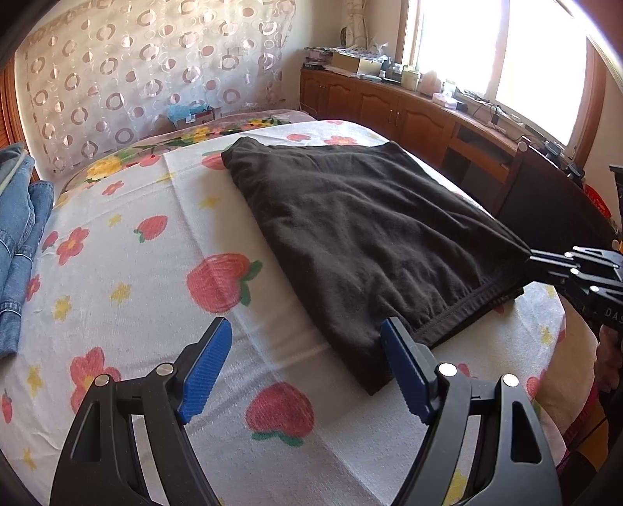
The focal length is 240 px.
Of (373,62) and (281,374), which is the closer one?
(281,374)

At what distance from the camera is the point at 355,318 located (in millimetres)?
130

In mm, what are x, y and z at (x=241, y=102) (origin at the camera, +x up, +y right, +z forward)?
(1302, -523, 1591)

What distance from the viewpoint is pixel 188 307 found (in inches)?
5.51

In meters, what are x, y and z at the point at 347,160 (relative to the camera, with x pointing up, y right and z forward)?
(0.114, 0.046, 0.250)

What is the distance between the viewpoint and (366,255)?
16.1 centimetres

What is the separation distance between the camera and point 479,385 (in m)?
0.06

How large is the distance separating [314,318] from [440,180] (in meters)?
0.26

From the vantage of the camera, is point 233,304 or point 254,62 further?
point 254,62

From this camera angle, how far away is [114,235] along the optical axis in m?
0.17

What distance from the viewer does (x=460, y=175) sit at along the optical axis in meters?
1.21

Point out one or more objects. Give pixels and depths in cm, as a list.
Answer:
- wooden cabinet [389, 106]: 116.8 cm
- strawberry-print sheet [155, 272]: 15.4 cm

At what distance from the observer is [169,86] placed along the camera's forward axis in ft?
4.01

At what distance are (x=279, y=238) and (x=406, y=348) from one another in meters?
0.11

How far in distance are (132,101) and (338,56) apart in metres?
1.57

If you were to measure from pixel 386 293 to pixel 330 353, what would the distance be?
0.159ft

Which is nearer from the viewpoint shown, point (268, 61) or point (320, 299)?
point (320, 299)

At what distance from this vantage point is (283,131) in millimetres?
336
